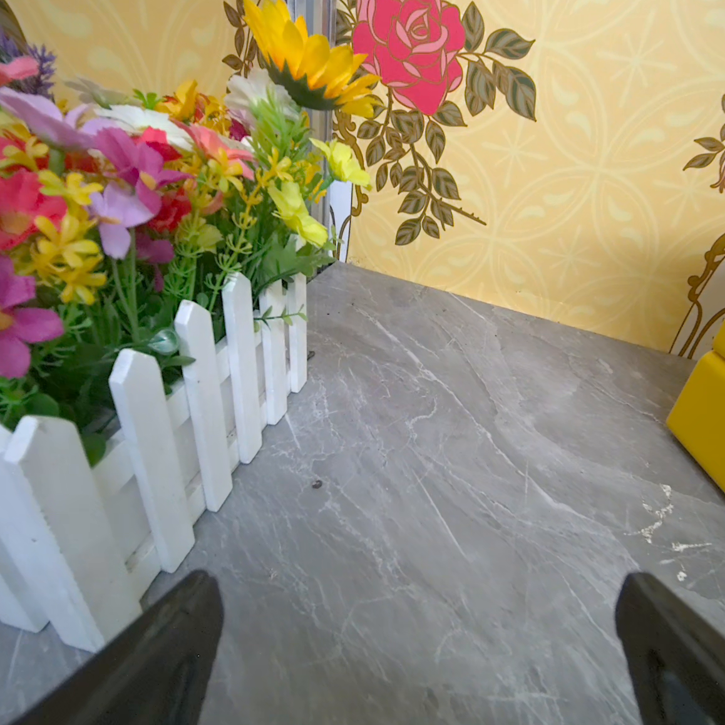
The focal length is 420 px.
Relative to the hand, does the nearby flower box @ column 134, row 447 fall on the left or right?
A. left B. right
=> A.
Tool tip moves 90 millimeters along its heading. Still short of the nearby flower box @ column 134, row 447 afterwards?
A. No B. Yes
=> A.
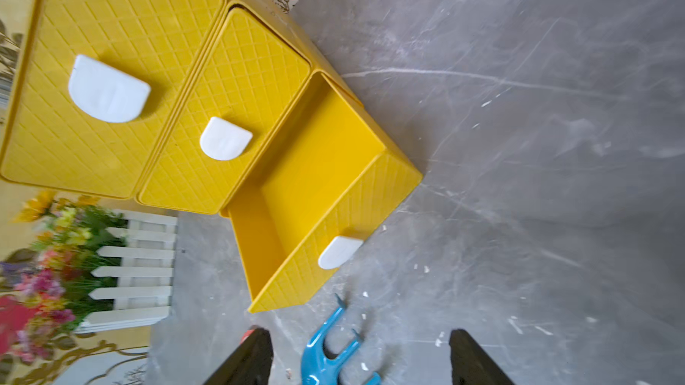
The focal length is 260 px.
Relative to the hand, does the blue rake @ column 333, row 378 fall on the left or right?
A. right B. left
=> B.
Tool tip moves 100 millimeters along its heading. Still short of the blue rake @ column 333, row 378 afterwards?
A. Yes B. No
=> B.
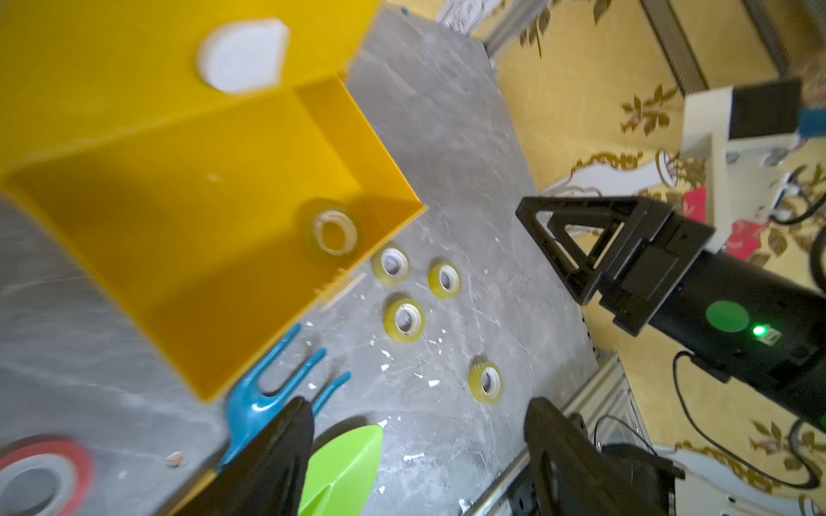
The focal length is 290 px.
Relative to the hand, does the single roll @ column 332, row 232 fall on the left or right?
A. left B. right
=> A.
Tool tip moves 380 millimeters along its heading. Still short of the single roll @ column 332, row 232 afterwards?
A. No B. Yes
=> A.
